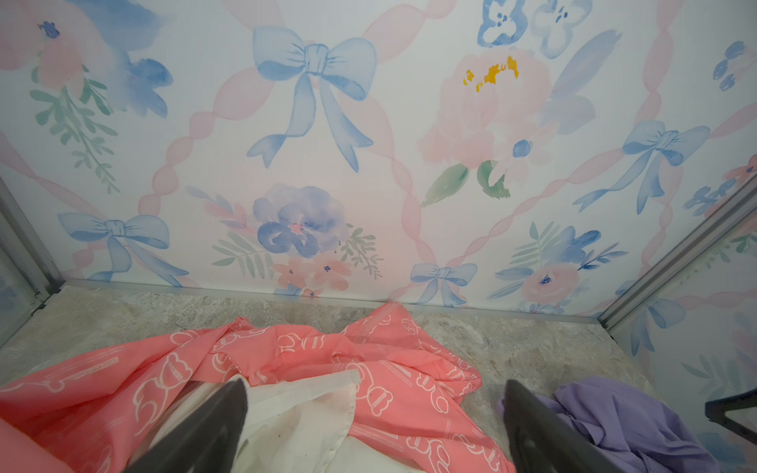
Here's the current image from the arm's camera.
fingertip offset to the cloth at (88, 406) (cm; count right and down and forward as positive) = (-26.0, 14.7, 9.6)
